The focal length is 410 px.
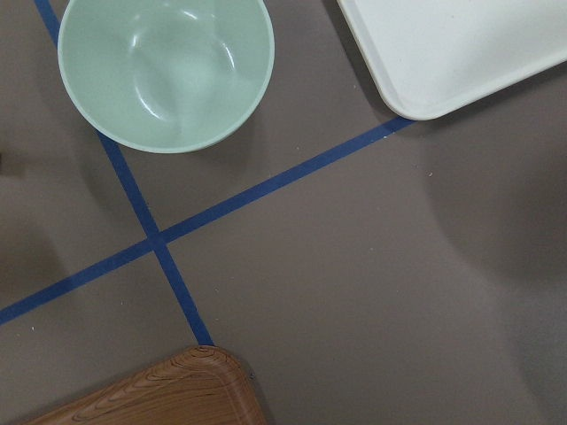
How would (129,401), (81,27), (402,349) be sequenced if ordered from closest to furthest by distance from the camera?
(81,27), (129,401), (402,349)

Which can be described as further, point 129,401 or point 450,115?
point 450,115

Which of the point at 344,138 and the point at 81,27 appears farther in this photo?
the point at 344,138

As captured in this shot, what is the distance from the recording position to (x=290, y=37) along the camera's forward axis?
315mm

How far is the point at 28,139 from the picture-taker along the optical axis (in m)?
0.304

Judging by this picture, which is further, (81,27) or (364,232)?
(364,232)

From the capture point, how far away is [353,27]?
0.307m

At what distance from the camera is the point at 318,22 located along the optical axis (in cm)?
31.6

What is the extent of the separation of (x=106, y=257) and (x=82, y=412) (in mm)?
108

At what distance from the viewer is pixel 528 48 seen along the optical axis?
1.053 ft

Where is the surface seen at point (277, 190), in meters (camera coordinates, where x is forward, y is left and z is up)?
(0.311, 0.004, 0.018)

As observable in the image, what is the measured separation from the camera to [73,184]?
0.305 metres

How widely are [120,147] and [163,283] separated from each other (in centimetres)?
10.7

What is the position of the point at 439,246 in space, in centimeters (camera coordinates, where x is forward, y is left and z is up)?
(31.3, -11.9, -2.5)

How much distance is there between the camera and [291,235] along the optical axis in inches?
12.19

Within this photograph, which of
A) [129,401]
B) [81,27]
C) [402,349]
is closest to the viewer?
[81,27]

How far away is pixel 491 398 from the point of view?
30.9 centimetres

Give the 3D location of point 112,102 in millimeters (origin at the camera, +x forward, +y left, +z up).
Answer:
(277, 115, 75)

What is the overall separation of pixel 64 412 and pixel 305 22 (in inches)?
13.16

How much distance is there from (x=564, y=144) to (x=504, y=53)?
8.6 cm

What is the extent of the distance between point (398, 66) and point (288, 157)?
0.359ft

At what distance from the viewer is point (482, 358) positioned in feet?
1.018

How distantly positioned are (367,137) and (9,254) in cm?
28.0
